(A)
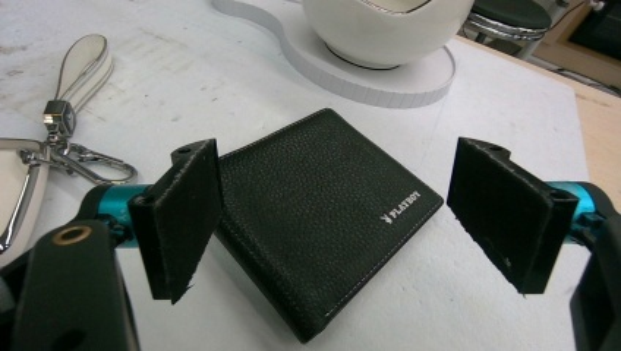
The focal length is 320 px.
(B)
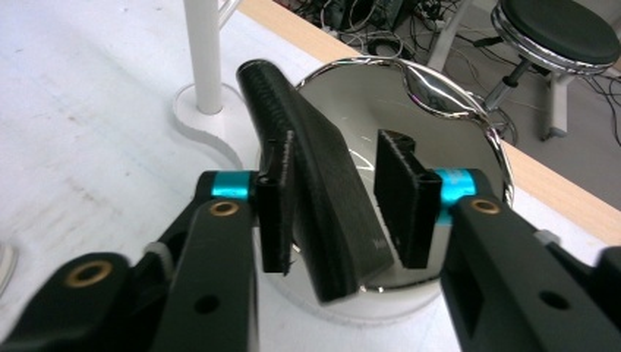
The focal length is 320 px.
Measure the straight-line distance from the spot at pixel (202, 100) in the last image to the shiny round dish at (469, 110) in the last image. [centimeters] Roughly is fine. Around 19 cm
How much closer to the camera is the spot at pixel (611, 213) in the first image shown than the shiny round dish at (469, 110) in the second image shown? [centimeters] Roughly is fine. 9 cm
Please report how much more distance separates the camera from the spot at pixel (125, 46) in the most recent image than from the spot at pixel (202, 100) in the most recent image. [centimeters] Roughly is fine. Around 5 cm
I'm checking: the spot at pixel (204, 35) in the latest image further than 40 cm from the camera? No
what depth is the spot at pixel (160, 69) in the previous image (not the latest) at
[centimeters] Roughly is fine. Around 24 cm
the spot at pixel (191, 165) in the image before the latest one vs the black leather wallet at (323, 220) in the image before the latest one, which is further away The black leather wallet at (323, 220) in the image before the latest one
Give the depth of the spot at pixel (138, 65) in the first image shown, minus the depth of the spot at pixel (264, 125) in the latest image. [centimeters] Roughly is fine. 12 cm
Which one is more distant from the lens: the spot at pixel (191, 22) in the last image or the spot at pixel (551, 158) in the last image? The spot at pixel (551, 158) in the last image
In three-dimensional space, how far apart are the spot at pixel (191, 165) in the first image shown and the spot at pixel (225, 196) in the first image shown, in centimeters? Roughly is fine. Around 7 cm
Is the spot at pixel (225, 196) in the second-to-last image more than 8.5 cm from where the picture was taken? Yes
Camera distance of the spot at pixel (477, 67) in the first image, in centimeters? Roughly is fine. Around 34 cm
